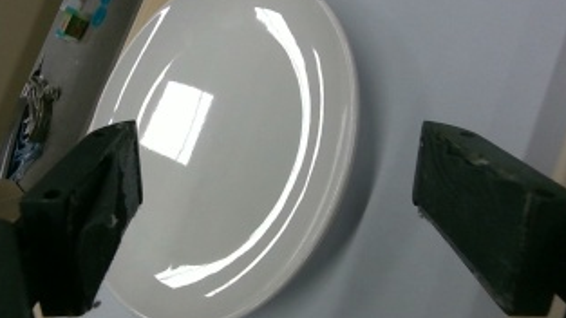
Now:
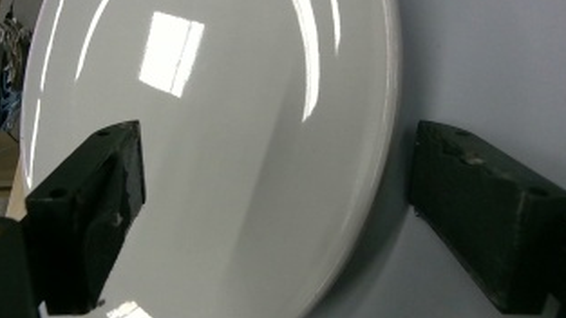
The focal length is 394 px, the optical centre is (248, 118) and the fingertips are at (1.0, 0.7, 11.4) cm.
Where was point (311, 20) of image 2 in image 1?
[307, 93]
